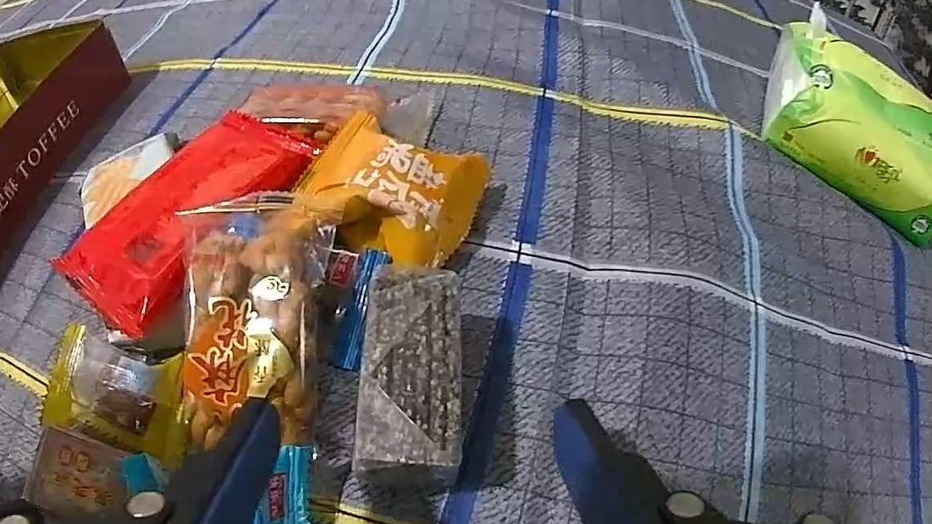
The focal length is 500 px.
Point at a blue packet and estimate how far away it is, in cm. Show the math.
Pixel: (344, 355)
Opposite edges: (340, 367), (375, 249)
Size in pixels = √((375 − 340)² + (367 − 249)²) = 123 px
Physical size ≈ 4.3 cm
Depth = focal length × physical size ÷ size in pixels = 500 × 4.3 ÷ 123 = 17.5 cm
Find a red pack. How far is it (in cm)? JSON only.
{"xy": [129, 264], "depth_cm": 16.1}
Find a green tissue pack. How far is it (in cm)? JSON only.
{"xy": [822, 129], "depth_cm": 18.8}
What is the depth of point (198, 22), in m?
0.333
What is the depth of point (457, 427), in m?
0.121
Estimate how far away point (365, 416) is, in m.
0.124
